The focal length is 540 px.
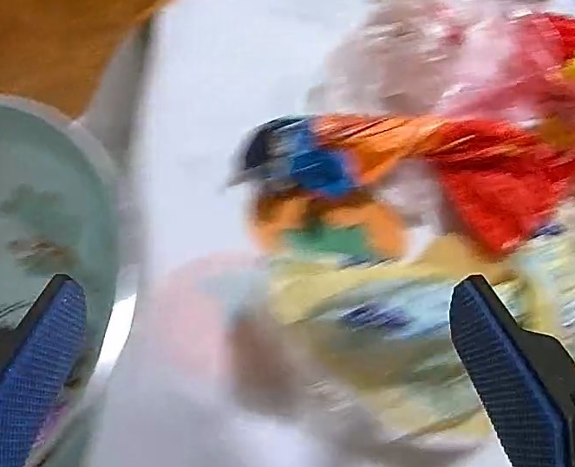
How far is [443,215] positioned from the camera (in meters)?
0.223

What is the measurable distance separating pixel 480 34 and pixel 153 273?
0.622 feet

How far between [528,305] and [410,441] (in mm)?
60

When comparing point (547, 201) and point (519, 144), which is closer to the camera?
point (547, 201)

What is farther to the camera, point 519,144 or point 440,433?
point 519,144

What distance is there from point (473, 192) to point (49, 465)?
0.196m

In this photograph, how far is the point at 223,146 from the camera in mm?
231

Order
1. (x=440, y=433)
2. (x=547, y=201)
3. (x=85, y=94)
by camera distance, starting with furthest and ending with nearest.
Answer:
(x=85, y=94)
(x=547, y=201)
(x=440, y=433)

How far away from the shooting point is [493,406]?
0.093m

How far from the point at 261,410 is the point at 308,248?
6.6cm

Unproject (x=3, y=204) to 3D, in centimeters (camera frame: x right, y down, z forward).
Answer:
(-18.6, -1.3, 31.8)

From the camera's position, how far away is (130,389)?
0.176 metres

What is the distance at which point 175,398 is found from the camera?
17.1cm

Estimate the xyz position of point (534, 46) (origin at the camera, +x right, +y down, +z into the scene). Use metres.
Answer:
(0.117, -0.083, 0.221)

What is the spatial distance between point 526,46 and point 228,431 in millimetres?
206

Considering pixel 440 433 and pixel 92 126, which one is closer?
pixel 440 433

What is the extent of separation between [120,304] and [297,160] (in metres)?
0.086

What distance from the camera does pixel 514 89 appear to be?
222mm

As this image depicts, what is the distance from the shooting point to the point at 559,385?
0.079 meters

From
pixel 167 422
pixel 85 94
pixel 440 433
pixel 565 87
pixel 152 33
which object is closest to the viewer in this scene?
pixel 440 433

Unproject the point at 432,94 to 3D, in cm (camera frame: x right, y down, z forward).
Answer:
(6.9, -6.4, 24.0)

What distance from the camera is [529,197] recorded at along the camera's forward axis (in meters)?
0.195

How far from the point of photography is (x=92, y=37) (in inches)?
47.74
